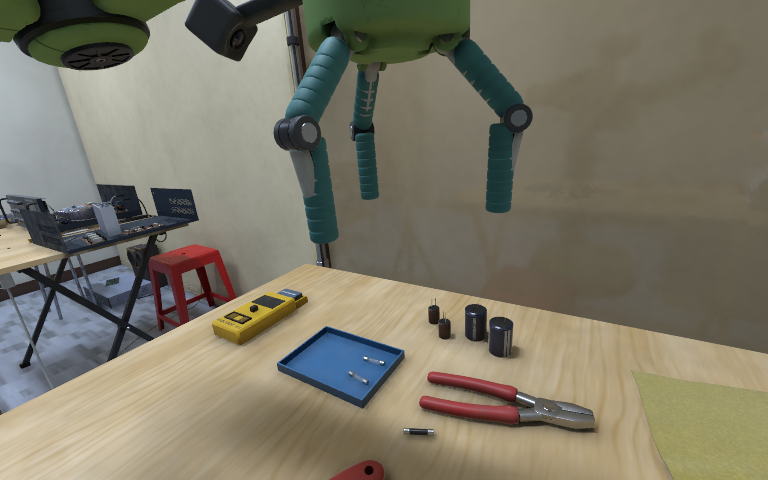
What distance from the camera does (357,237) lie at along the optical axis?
132.1 cm

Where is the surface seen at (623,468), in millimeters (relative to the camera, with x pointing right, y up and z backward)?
(211, -201, -293)

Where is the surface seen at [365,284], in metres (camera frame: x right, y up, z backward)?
(-0.038, -0.092, -0.687)

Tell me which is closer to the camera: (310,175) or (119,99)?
(310,175)

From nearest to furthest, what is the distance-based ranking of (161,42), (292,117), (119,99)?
(292,117) → (161,42) → (119,99)

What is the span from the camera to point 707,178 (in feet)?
2.29

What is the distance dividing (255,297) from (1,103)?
3.26 metres

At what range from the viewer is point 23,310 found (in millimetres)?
2339

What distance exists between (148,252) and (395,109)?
1.16m

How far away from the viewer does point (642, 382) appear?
1.257 feet

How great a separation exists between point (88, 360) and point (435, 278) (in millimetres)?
1862

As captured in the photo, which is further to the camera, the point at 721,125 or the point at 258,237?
the point at 258,237

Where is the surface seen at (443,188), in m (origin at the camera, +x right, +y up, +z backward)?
(0.187, 0.162, -1.048)

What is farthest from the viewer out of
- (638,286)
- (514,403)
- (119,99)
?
(119,99)

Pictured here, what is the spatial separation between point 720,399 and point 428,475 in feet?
1.07

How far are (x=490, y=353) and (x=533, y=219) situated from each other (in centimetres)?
58.0

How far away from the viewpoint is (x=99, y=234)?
120.2 centimetres

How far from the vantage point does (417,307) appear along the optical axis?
583 mm

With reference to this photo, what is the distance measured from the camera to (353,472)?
0.29m

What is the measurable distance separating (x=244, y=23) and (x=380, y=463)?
0.35 metres

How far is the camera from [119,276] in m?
2.61

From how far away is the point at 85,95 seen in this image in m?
2.48

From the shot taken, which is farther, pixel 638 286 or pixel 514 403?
pixel 638 286
